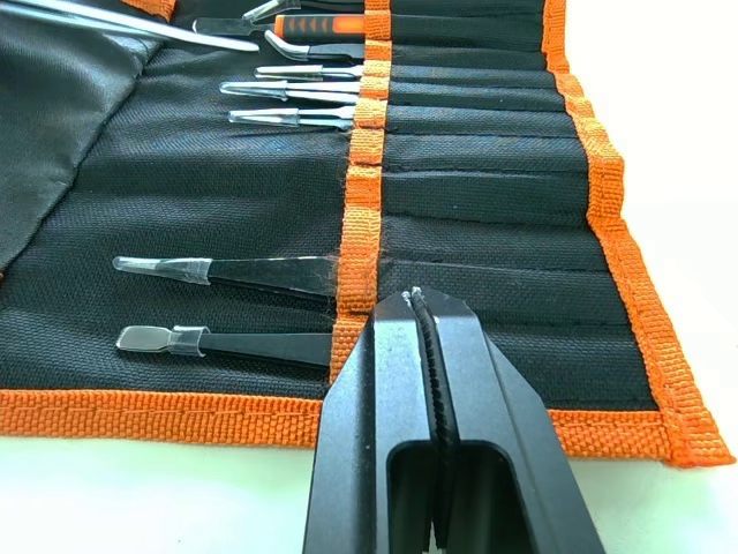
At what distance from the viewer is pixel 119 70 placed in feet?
0.507

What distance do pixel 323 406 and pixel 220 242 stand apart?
0.065 metres

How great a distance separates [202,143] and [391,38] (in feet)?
0.312

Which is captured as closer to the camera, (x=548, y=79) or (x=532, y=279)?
(x=532, y=279)

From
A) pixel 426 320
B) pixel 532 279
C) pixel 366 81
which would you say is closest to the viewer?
pixel 426 320

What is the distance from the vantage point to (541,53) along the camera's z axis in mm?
181

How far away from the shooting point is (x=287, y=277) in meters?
0.108

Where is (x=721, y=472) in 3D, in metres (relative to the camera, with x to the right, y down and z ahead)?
(0.070, 0.040, 0.088)

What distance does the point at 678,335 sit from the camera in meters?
0.103

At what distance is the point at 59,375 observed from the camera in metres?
0.100

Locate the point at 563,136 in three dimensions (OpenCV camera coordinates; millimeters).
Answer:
(63, -45, 146)

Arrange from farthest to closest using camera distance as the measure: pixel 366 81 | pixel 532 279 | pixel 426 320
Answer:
pixel 366 81, pixel 532 279, pixel 426 320

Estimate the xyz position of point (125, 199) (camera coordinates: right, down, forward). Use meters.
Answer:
(-0.070, -0.021, 0.127)

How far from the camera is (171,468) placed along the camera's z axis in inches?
3.52

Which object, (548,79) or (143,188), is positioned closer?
(143,188)

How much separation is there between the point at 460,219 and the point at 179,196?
0.080m

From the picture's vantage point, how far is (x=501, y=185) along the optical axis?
123 millimetres

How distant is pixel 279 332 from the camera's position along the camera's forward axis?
0.105 m

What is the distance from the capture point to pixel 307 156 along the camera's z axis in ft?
0.426

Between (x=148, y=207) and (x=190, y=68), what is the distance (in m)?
0.067

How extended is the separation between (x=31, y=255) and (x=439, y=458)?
0.369 feet

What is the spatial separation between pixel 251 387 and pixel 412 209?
0.206 feet

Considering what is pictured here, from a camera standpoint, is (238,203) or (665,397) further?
(238,203)
